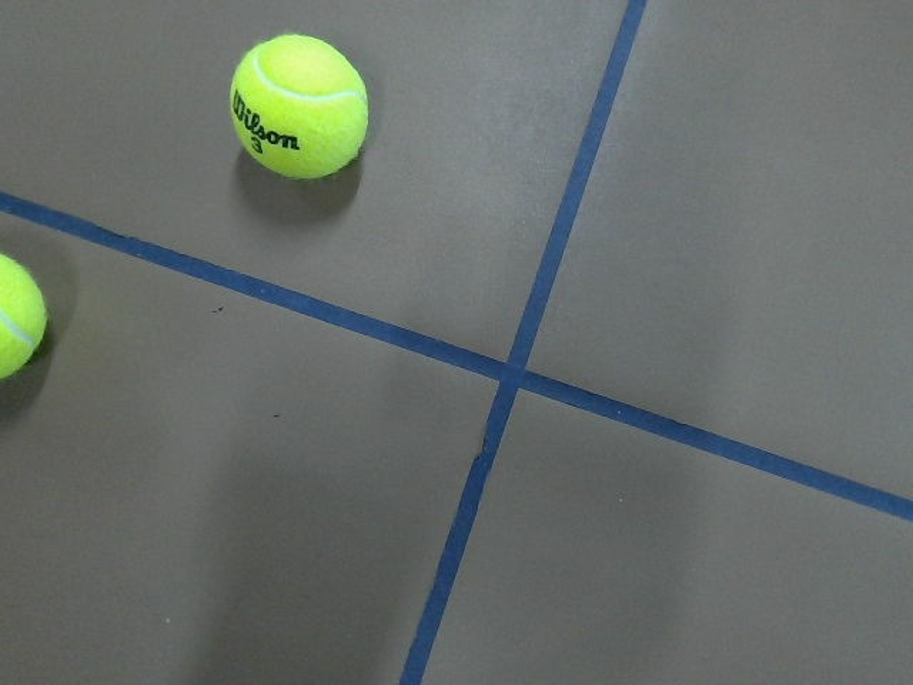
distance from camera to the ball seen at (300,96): 12 in
